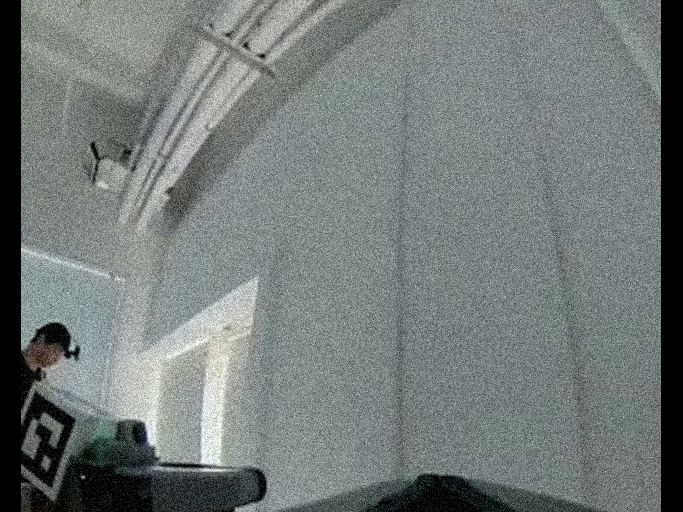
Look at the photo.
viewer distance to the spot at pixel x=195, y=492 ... 0.20 metres
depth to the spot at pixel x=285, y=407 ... 0.81 metres
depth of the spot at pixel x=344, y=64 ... 1.31 metres
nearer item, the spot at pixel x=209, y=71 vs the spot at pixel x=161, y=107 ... The spot at pixel x=209, y=71
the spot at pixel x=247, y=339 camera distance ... 1.50 metres
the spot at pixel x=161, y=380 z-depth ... 2.52 metres
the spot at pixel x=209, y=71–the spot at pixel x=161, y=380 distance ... 2.14 metres
